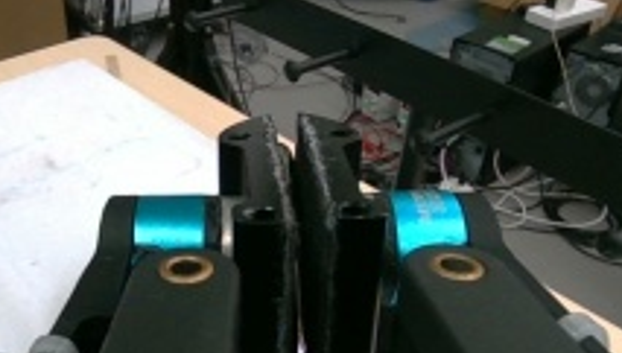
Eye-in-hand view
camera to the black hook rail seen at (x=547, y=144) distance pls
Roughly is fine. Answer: 23 cm
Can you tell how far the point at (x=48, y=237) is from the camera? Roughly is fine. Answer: 43 cm
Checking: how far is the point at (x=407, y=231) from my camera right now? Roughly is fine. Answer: 9 cm
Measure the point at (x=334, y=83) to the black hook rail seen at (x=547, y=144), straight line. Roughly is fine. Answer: 208 cm
